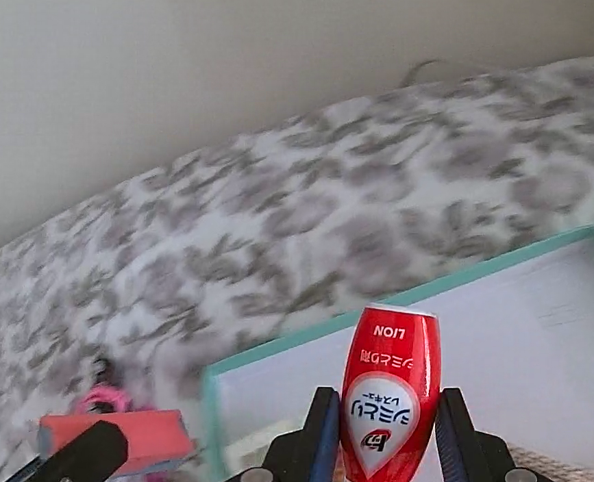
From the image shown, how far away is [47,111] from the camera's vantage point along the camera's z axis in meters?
0.520

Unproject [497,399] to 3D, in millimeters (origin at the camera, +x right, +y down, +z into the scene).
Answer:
(118, 94, 218)

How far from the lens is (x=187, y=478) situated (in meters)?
0.280

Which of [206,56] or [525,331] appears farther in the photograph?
[206,56]

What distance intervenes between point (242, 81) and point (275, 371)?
0.342m

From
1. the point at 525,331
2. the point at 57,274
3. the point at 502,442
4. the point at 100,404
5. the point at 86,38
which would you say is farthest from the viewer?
the point at 57,274

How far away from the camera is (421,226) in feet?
1.031

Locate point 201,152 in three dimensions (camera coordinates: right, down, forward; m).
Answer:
(-0.123, -0.113, 0.520)

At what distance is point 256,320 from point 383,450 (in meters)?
0.226

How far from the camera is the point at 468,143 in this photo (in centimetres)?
34.6

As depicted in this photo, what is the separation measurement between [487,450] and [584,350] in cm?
18.6

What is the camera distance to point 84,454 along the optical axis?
123 mm

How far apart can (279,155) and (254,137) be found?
2.34 inches

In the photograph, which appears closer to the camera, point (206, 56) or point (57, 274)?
point (206, 56)

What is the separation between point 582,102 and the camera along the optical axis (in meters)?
0.323

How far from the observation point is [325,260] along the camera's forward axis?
33.6 cm

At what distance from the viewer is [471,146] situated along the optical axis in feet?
1.122

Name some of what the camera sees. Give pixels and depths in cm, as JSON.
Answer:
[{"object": "coral-rimmed box", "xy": [128, 433], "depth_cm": 15.4}]
